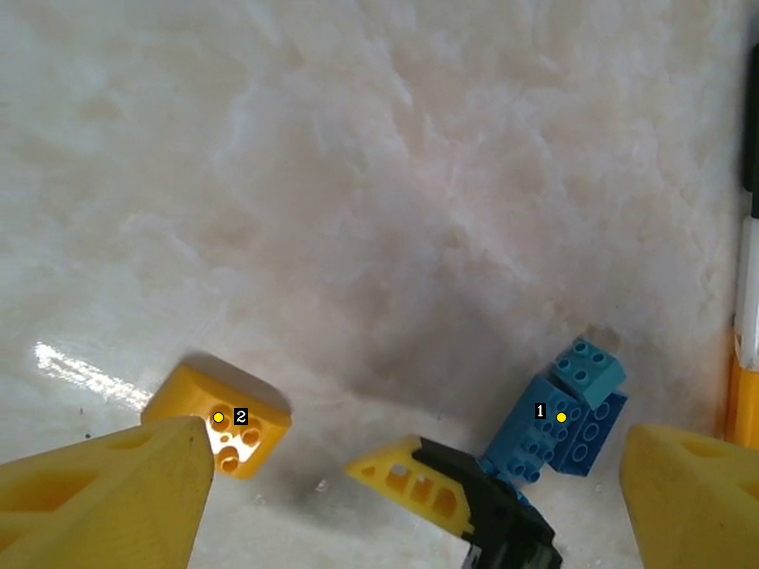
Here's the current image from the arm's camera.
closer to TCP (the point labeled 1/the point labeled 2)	the point labeled 2
